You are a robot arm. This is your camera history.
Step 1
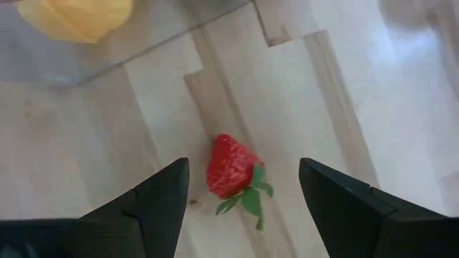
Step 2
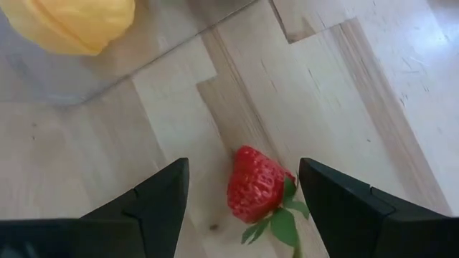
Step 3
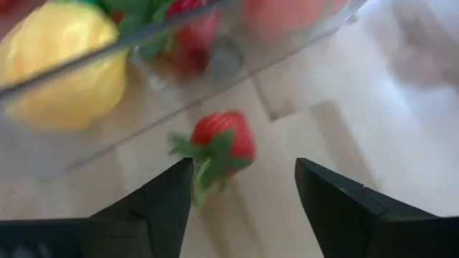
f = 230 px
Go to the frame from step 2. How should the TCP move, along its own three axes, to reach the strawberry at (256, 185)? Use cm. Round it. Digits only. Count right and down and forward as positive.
(0, 0, -1)
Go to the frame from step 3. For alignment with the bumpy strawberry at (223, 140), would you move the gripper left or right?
left
